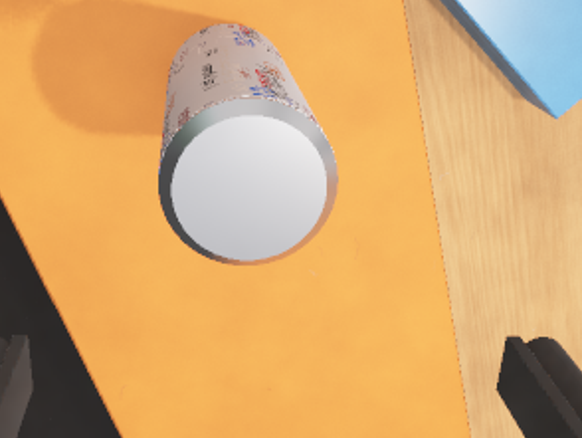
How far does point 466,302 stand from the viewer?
0.399 meters

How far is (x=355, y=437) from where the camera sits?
1.405 feet

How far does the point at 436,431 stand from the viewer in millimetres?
433

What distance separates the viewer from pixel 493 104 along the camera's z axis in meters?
0.356

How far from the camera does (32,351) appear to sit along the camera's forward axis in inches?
35.75

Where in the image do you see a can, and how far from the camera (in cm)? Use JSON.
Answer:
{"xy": [242, 151], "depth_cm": 20.9}
